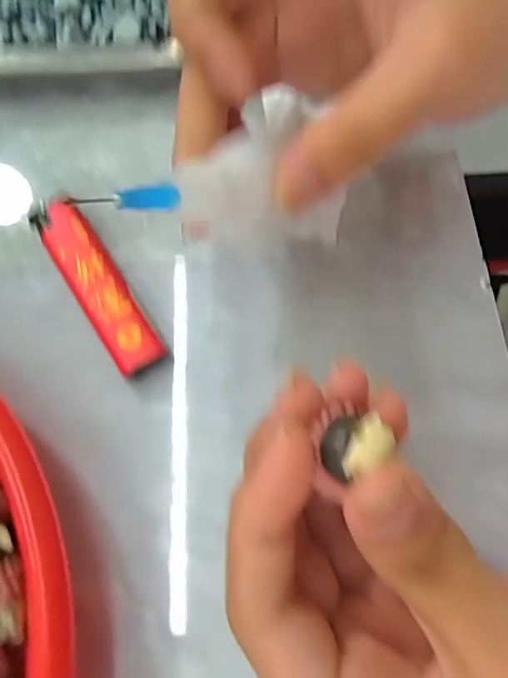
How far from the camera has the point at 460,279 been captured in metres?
0.18

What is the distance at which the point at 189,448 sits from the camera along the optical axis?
0.532 feet

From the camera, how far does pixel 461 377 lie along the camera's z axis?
170 millimetres

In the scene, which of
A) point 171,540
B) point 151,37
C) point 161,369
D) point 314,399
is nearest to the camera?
point 314,399

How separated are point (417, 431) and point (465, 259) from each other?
0.07 m

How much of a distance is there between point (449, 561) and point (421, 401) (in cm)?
7.4

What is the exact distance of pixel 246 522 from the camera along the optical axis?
9.9cm

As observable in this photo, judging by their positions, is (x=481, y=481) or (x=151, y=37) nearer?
(x=481, y=481)

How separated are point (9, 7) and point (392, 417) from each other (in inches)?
9.85

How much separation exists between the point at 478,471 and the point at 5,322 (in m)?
0.17

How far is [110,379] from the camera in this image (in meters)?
0.17

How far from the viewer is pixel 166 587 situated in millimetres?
149

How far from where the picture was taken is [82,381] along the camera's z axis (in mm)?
171

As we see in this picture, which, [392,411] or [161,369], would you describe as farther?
[161,369]

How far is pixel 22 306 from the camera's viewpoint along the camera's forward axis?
181mm

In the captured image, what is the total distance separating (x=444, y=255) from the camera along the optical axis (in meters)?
0.18

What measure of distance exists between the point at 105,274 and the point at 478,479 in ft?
0.48

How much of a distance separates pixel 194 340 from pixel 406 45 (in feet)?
0.37

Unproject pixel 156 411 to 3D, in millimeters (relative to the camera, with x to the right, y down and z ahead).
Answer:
(-34, 26, 169)

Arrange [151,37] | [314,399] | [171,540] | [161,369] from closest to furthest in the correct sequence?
[314,399] < [171,540] < [161,369] < [151,37]

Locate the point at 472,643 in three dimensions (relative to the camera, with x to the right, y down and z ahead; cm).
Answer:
(4.2, 5.8, 9.2)

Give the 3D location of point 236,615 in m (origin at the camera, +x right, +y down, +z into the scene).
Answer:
(-0.004, 0.060, 0.104)

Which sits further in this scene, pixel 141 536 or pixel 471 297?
pixel 471 297
